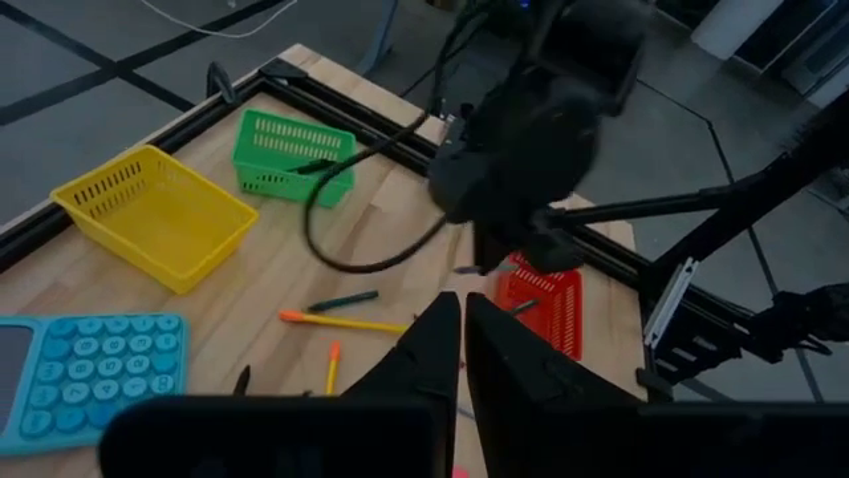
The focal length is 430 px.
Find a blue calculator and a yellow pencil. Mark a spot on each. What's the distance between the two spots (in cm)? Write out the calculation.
Blue calculator: pixel (86, 364), depth ≈ 34.9 cm
Yellow pencil: pixel (289, 316), depth ≈ 46.6 cm
Difference across the image ≈ 13.2 cm
Depth difference = 46.6 - 34.9 = 11.7 cm
Distance = √(difference across the image² + depth difference²) = √(13.2² + 11.7²) = 17.6 cm
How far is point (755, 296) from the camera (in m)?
2.641
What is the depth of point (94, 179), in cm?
42.9
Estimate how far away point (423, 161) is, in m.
0.723
